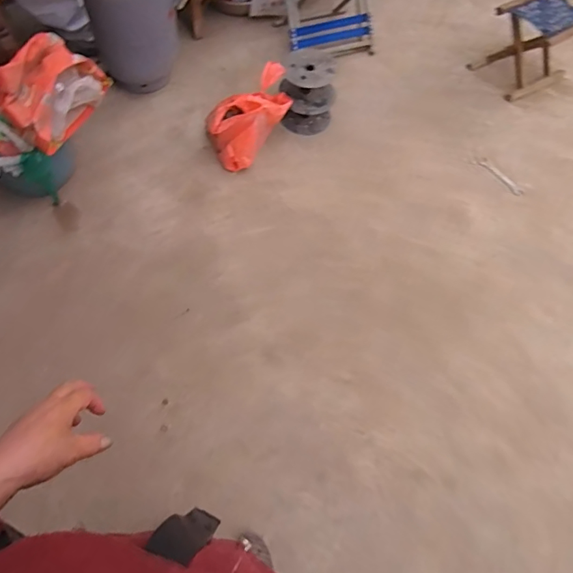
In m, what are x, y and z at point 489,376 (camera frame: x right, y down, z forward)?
(0.584, 0.249, 1.508)

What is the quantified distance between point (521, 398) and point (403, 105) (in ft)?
3.555

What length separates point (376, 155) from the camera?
1697 mm

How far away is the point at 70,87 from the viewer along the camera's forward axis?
1124 mm

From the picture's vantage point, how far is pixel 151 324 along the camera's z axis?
136.2 centimetres

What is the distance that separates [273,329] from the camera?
139.9 cm

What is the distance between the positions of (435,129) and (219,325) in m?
1.121

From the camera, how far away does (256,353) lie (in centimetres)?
136.4

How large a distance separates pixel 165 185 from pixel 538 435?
1350mm

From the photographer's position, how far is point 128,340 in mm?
1341

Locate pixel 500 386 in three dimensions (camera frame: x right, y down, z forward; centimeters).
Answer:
(60.8, 27.4, 150.2)

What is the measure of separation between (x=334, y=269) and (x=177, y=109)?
892 millimetres

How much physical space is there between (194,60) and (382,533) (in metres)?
1.776

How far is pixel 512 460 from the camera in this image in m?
1.381

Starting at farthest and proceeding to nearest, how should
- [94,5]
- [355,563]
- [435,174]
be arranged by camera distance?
[435,174] → [94,5] → [355,563]

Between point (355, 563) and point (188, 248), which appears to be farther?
point (188, 248)

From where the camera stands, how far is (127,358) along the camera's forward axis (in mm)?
1321

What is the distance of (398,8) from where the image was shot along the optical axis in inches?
80.82

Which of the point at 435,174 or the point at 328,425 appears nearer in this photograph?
the point at 328,425

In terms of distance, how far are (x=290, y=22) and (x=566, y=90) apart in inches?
44.33

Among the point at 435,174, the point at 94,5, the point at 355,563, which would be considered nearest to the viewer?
the point at 355,563

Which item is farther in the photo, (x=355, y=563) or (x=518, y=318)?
(x=518, y=318)

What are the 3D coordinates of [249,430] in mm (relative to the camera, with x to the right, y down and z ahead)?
(-111, 381, 1302)
